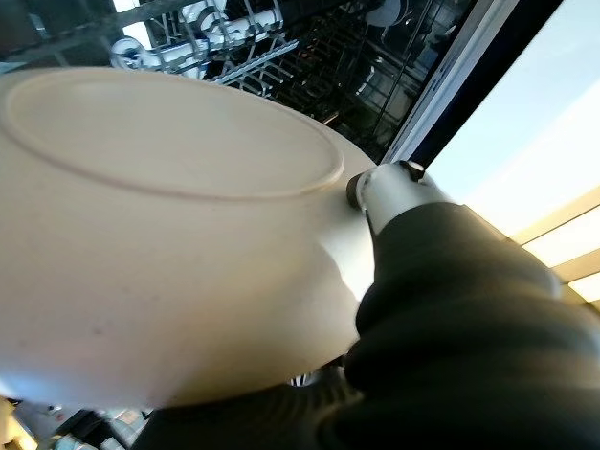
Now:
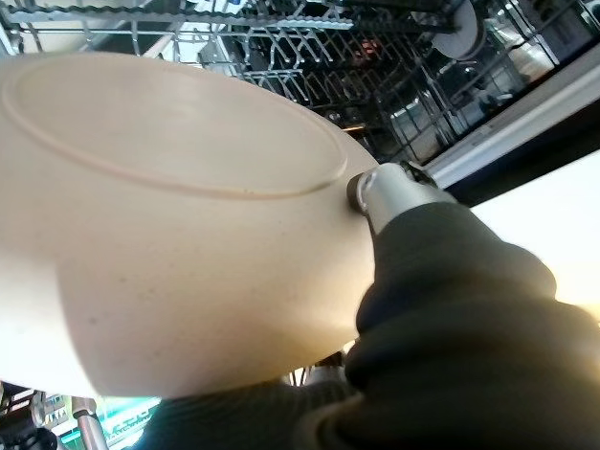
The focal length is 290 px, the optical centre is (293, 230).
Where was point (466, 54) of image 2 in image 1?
[398, 17]
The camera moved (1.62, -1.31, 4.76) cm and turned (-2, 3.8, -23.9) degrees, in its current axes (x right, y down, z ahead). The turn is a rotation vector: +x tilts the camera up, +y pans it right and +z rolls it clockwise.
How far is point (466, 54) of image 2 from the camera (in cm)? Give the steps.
Match in image 1: (398, 17)
Lens distortion: small
Without the rotation = (398, 17) rotated by (2, -3.8, 23.9) degrees = (457, 65)
Disparity in y = 65 - 54 = 11 px
Pixels from centre = 65 - 230 = -165 px
Depth = (focal length × move down - pixels from centre × move ahead) / disparity = (290 × (-1.31) - (-165) × 4.76) / 11 = (-379.9 - (-785.4)) / 11 = 405.5 / 11 = 36.9 cm
